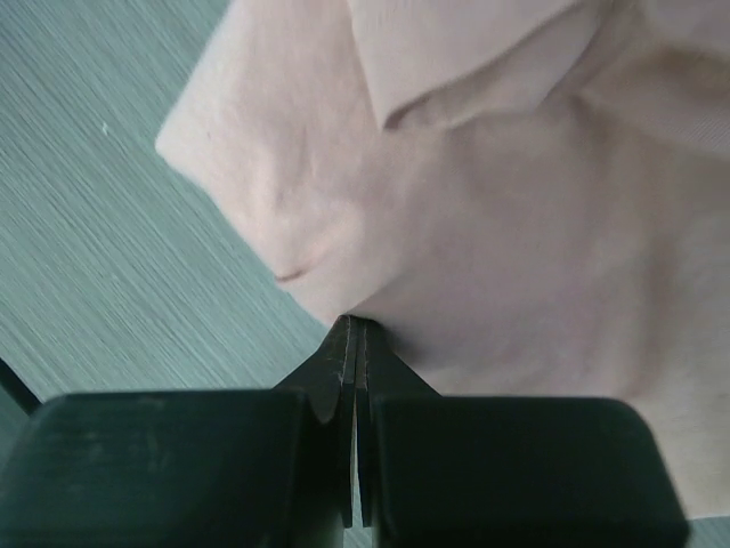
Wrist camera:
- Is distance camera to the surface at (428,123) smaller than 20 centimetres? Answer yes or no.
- Yes.
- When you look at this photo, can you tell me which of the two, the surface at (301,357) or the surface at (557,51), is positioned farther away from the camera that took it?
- The surface at (301,357).
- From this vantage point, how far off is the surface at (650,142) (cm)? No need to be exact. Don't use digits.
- Eleven centimetres.
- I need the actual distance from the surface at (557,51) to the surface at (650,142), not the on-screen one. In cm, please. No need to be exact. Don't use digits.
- Three centimetres.
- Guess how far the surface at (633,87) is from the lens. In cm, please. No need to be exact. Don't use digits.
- Ten centimetres.
